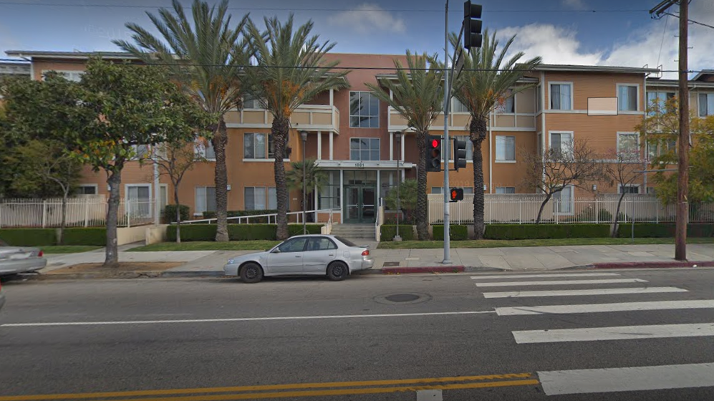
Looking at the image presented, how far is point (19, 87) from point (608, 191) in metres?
28.1

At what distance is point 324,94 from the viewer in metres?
26.1

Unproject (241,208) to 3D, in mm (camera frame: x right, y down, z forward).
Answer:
(-7008, 501, 24734)

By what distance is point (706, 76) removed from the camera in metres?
27.8

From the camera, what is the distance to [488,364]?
5.02 m

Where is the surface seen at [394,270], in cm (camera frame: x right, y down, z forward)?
(118, 222, 1291)

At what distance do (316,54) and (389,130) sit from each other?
736 cm

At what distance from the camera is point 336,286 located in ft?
34.7

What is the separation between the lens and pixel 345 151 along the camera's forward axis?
26609mm

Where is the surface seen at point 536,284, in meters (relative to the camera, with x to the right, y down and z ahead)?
(4.34, 2.04, 9.87)

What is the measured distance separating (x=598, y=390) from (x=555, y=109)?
77.6 ft

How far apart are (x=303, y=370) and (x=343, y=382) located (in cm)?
62

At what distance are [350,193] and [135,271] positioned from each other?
14.1 meters

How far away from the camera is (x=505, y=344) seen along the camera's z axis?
18.7 feet

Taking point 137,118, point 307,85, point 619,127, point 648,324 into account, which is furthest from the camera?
point 619,127

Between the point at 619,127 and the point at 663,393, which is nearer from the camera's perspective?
the point at 663,393

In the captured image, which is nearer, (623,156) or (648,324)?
(648,324)

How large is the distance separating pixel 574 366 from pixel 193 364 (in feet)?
15.6

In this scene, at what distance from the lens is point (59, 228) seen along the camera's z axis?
65.2 feet

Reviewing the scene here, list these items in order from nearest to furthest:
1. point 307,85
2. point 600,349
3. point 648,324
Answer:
point 600,349
point 648,324
point 307,85

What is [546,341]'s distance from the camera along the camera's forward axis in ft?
18.9

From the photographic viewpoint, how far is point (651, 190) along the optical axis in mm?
24516

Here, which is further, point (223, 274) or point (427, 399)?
point (223, 274)
